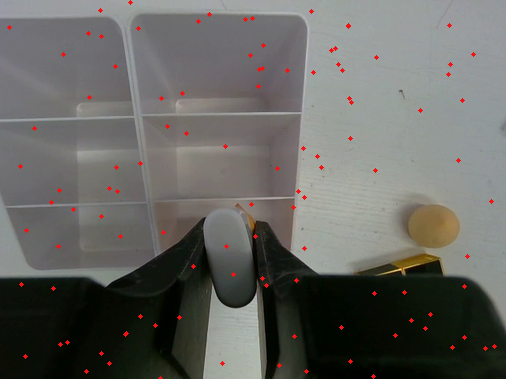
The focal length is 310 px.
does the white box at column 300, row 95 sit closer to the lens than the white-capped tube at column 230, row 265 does nope
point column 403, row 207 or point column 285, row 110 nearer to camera point column 285, row 110
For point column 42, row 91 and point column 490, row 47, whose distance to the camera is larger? point column 490, row 47
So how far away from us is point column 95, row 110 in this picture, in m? 0.288
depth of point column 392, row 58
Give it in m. 0.301
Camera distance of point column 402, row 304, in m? 0.032
